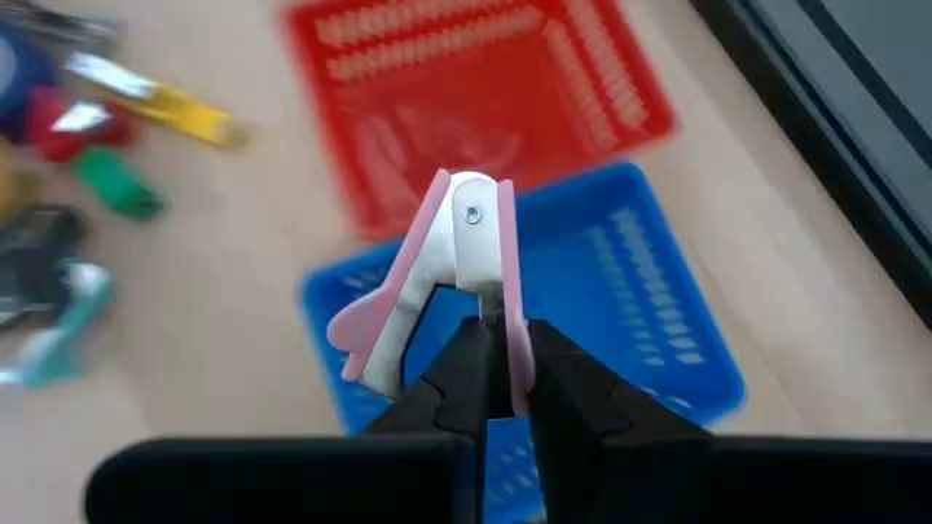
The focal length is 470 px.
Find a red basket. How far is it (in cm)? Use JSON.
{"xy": [503, 88], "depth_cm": 27.0}
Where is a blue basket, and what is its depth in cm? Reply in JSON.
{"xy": [606, 278], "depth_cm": 24.8}
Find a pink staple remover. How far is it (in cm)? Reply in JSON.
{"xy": [447, 237], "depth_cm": 11.0}
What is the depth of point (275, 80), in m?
0.255
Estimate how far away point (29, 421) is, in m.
0.208
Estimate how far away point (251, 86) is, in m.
0.253
